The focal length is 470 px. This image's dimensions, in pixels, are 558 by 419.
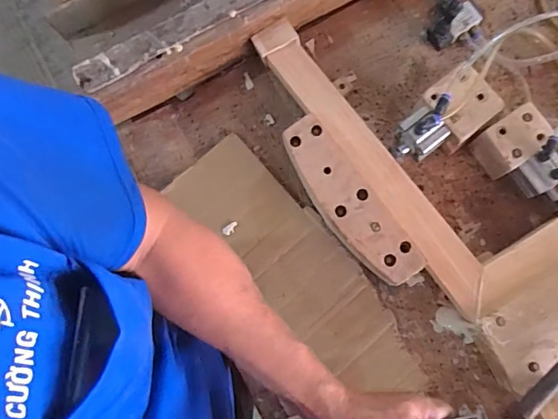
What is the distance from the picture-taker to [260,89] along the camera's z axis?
27.14 inches

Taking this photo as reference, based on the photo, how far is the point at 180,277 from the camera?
39.0cm

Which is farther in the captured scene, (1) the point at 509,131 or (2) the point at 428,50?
(2) the point at 428,50

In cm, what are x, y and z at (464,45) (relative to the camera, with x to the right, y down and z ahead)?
(27.5, -24.2, 67.7)

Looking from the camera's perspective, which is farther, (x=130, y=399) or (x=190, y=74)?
(x=190, y=74)

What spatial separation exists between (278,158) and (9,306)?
48.0cm

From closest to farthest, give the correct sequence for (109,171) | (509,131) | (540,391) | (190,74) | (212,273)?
(109,171), (212,273), (540,391), (509,131), (190,74)

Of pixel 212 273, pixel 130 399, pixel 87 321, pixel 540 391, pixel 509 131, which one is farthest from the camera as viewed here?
pixel 509 131

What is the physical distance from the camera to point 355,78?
26.92 inches

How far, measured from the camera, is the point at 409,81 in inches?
26.66

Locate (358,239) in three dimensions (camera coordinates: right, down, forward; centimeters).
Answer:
(10.1, 3.9, 58.8)

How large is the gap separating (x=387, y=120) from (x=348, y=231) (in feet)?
0.622

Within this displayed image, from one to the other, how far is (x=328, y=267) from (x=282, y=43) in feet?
1.029

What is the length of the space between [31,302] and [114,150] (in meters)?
0.153

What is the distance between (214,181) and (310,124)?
16.2 centimetres

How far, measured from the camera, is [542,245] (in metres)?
0.585

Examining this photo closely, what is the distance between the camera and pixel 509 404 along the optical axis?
1.972ft

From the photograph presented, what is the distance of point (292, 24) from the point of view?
2.171 feet

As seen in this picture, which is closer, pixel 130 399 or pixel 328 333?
pixel 130 399

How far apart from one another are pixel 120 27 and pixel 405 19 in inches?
17.71

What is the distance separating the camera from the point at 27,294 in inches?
9.65

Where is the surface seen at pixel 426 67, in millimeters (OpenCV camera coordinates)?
(218, -208, 677)

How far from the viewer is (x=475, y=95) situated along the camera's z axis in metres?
0.600
